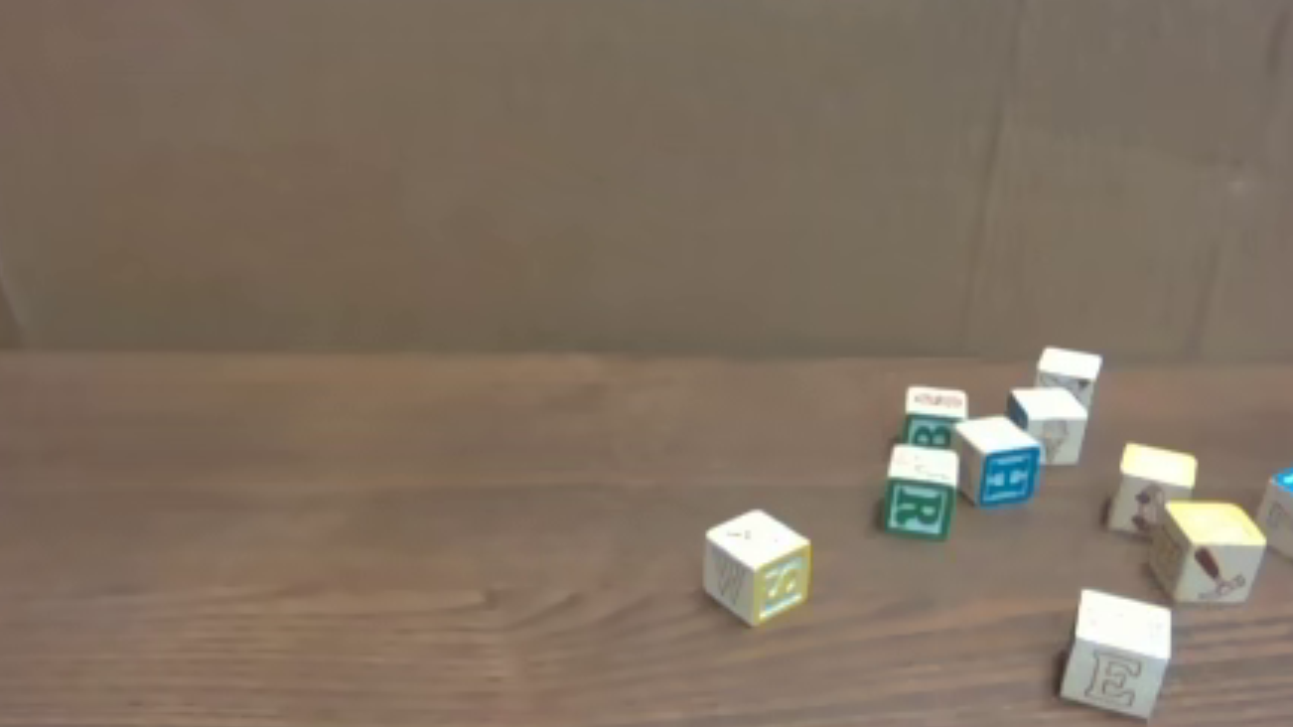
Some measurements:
Query: I'm curious how wide the white printed cube at pixel (752, 549) is. Answer in centimeters. Return JSON.
Result: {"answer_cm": 4.6}
Query: Work out how far the cream cube at pixel (1157, 469) is from the camera's viewpoint. Answer in centimeters. Return JSON.
Result: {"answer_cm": 43.2}
Query: What depth would a depth sensor at the camera report for the white printed cube at pixel (752, 549), in centimeters? Return JSON.
Result: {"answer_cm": 38.0}
